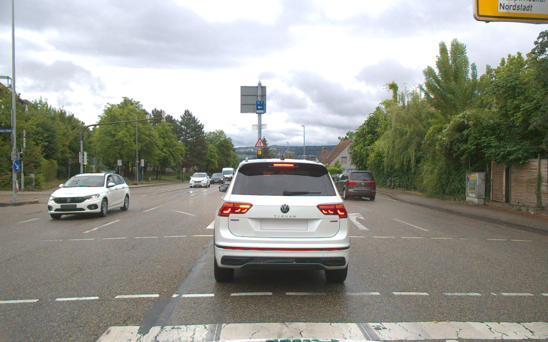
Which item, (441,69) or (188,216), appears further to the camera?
(441,69)

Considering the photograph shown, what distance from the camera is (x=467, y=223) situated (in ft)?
47.1

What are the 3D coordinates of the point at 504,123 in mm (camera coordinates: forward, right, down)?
(18980, 9318, -1758)

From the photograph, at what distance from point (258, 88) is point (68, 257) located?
28339 mm

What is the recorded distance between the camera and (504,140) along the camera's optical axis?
19.0 m

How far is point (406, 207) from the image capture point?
2067 cm

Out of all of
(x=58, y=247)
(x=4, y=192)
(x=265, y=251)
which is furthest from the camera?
(x=4, y=192)

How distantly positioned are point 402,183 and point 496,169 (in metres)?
18.7

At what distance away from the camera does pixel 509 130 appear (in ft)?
67.7

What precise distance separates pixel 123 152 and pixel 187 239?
50.3 metres

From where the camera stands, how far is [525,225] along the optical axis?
14.0 meters

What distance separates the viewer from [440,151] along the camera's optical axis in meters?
21.7

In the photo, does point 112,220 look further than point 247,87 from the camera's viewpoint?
No

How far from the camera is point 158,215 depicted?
16.0 metres

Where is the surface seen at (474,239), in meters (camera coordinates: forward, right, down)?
(10.86, 4.61, 1.61)

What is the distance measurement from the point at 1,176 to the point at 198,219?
26.5 meters

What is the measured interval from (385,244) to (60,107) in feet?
220

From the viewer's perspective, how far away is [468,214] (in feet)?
57.9

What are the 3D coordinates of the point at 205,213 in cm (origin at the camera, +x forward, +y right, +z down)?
(1664, -263, 155)

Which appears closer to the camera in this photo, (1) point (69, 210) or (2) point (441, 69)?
(1) point (69, 210)

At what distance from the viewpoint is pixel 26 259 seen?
8315mm

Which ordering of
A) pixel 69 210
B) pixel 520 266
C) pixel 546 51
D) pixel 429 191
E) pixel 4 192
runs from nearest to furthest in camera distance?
1. pixel 520 266
2. pixel 546 51
3. pixel 69 210
4. pixel 429 191
5. pixel 4 192

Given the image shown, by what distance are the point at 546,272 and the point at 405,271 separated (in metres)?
2.30
